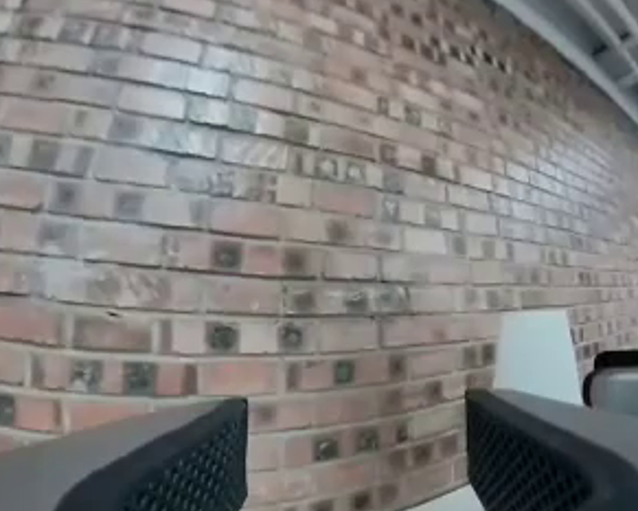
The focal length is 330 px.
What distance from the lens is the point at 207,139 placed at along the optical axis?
1.697 feet

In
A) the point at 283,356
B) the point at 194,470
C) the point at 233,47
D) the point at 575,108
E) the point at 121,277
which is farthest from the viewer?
the point at 575,108

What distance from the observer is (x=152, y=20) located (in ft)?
1.65

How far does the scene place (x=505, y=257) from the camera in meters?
0.75

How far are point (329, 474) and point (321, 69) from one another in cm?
76.3

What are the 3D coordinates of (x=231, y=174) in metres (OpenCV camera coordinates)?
(-0.144, -0.130, 0.525)

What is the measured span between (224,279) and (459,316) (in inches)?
18.77

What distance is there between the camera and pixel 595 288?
93.1 cm

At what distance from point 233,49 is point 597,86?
6.534ft

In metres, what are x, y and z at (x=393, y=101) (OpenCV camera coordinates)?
(0.164, -0.347, 0.686)

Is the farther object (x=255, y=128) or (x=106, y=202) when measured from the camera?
(x=255, y=128)

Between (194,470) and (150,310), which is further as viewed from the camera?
(150,310)

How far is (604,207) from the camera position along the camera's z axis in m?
1.07

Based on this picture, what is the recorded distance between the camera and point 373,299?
23.10 inches

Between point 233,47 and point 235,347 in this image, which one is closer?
point 235,347

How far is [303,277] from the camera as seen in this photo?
1.787ft

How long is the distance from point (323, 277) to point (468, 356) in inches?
14.57

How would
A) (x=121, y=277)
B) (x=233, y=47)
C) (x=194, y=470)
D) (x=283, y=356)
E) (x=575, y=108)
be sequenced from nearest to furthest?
(x=194, y=470)
(x=121, y=277)
(x=283, y=356)
(x=233, y=47)
(x=575, y=108)

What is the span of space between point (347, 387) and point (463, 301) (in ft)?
1.04

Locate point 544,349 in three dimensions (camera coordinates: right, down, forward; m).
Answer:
(0.351, 0.155, 0.443)

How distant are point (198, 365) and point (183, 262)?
151 millimetres

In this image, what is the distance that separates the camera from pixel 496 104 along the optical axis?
0.86m

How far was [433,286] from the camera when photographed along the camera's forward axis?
643 millimetres
